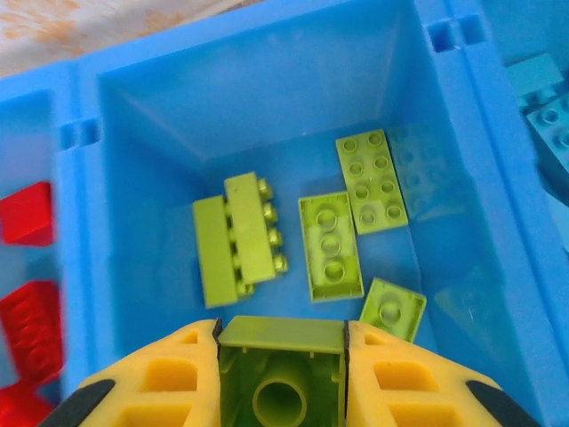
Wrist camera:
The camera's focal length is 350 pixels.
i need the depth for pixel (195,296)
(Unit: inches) 7.5
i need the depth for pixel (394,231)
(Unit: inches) 8.7
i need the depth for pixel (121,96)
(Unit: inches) 6.2
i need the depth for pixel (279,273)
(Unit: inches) 8.6
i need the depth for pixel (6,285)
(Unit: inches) 9.6
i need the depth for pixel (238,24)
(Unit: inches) 5.5
